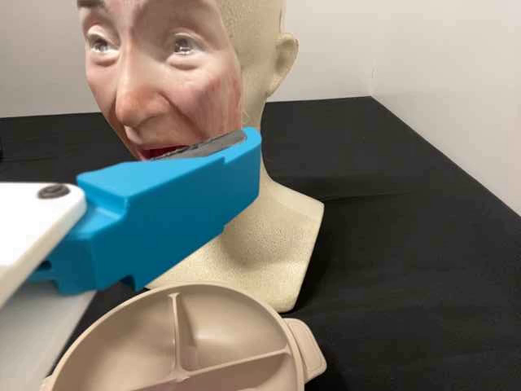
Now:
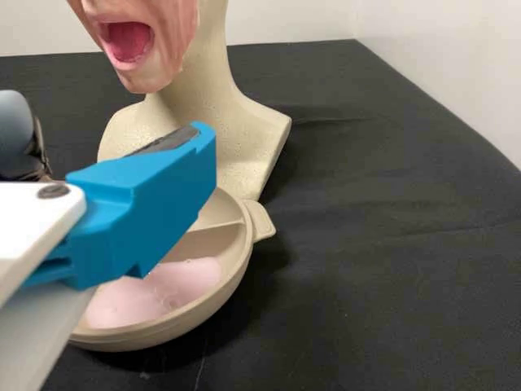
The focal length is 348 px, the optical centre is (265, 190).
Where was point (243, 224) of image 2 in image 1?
[290, 355]
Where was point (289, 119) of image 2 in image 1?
[322, 206]
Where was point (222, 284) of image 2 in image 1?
out of view
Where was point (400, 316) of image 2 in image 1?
out of view
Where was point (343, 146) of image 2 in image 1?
[378, 229]
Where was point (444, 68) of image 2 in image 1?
[475, 142]
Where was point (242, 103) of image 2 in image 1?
[276, 195]
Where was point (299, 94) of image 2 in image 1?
[323, 163]
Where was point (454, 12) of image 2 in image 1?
[484, 89]
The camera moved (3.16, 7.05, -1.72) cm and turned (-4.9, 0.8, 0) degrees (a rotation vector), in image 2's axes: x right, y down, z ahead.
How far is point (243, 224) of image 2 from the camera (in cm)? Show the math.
Same point in image 1: (290, 355)
Lens distortion: small
Corrected for the turn = (290, 355) rotated by (4.9, -0.8, 0) degrees = (284, 320)
Disparity in y = 320 - 224 = 96 px
Pixels from centre = 320 - 190 = 130 px
Depth = (focal length * move down - pixels from centre * move ahead) / disparity = (348 * 7.05 - 130 * (-1.72)) / 96 = (2453.4 - (-223.6)) / 96 = 2677 / 96 = 27.9 cm
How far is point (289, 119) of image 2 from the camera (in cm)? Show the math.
Same point in image 1: (322, 206)
Lens distortion: small
Corrected for the turn = (322, 206) rotated by (4.9, -0.8, 0) degrees = (317, 176)
Disparity in y = 176 - 119 = 57 px
Pixels from centre = 176 - 190 = -14 px
Depth = (focal length * move down - pixels from centre * move ahead) / disparity = (348 * 7.05 - (-14) * (-1.72)) / 57 = (2453.4 - 24.08) / 57 = 2429.32 / 57 = 42.6 cm
